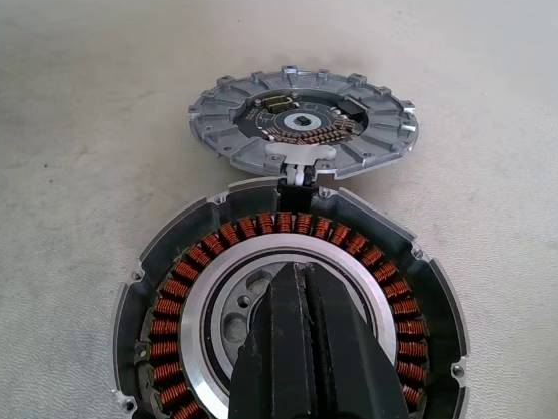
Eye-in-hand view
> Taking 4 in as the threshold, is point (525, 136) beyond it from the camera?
yes
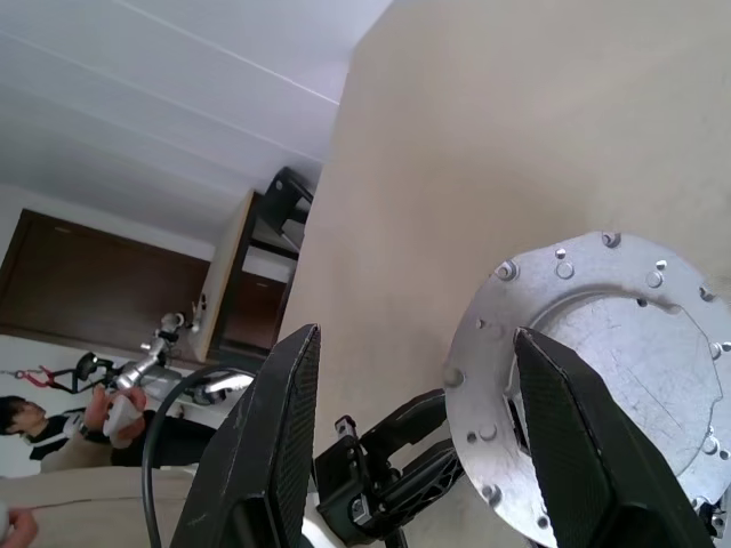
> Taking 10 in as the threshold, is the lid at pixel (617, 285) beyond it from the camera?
no
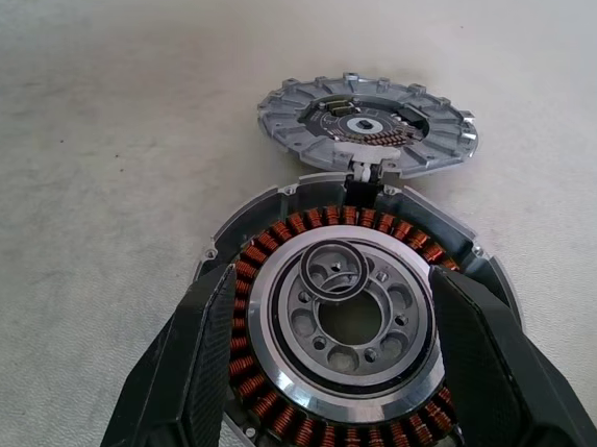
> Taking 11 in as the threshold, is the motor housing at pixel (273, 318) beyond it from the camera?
no
